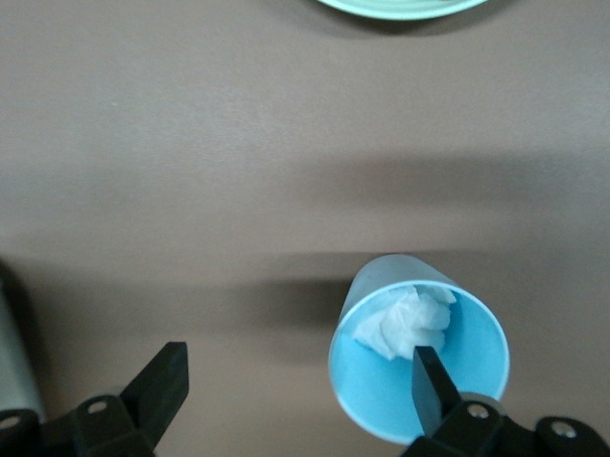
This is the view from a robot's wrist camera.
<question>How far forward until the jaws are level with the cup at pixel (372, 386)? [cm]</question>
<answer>2.5 centimetres</answer>
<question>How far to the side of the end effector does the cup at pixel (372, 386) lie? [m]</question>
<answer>Right: 0.034 metres</answer>
